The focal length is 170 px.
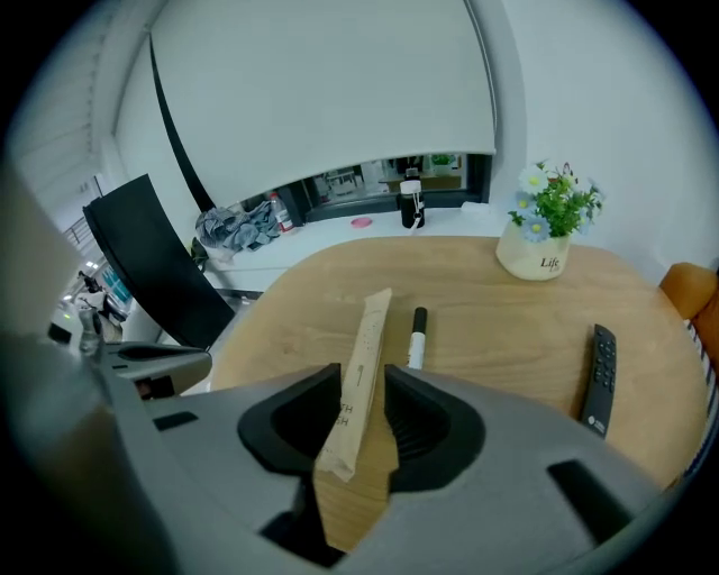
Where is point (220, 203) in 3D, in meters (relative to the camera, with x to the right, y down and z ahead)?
(-1.014, -0.568, 0.952)

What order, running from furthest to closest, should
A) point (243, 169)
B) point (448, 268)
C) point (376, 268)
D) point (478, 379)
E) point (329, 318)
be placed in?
point (243, 169), point (376, 268), point (448, 268), point (329, 318), point (478, 379)

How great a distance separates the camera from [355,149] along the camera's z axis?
0.513 meters

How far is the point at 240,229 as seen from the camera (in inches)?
30.27

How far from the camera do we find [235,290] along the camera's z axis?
3.630 ft

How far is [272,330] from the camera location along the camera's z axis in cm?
25.3

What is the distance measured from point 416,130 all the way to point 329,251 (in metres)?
0.468

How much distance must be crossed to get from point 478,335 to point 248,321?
1.205 ft

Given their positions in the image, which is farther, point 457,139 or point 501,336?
point 457,139

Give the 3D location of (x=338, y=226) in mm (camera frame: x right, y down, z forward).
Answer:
(-102, -255, 743)

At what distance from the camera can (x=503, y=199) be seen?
433mm

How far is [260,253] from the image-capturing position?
0.764 m

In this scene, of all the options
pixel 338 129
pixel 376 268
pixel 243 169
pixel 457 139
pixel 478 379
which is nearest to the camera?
pixel 478 379

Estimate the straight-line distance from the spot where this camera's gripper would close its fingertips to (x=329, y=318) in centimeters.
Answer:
14.9

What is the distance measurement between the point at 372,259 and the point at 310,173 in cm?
55.3

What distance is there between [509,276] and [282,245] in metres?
0.819

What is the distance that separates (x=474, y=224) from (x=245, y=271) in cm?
116.8

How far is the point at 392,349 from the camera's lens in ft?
0.627

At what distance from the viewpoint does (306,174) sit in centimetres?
63.7

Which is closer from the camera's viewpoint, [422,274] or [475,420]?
[475,420]

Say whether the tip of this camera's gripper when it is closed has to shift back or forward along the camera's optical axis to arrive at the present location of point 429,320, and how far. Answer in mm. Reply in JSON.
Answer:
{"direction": "forward", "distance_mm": 103}

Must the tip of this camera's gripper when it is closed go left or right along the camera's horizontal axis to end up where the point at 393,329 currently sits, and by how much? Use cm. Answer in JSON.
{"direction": "right", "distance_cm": 4.9}

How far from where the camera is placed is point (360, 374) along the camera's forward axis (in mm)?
172

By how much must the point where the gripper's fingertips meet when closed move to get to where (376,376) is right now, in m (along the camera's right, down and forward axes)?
(0.024, 0.050, 0.064)

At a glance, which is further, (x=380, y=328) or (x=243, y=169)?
(x=243, y=169)

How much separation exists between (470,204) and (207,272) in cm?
182.1

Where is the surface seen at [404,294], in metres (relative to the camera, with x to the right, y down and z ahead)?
(0.067, 0.019, 0.254)
